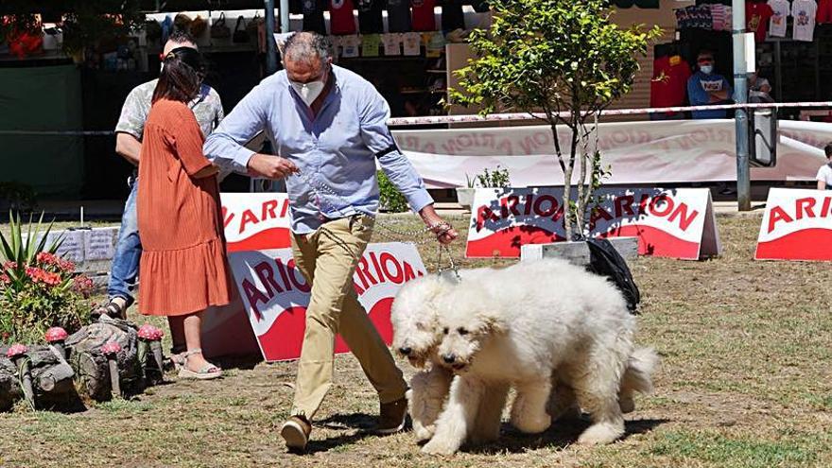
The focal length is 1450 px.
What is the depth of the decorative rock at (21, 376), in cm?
758.2
